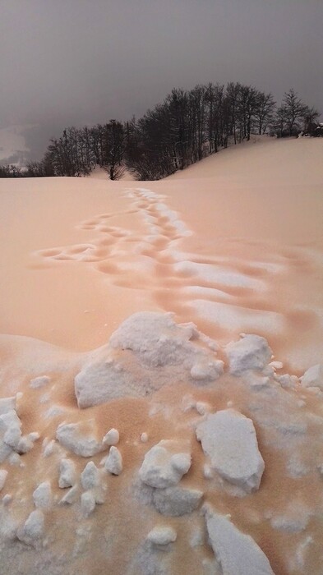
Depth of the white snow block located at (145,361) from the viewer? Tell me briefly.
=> Roughly 1.71m.
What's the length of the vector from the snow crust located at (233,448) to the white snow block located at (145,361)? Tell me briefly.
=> About 0.51m.
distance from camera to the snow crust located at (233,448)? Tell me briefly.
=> The camera is 1.40m from the snow crust located at (233,448).
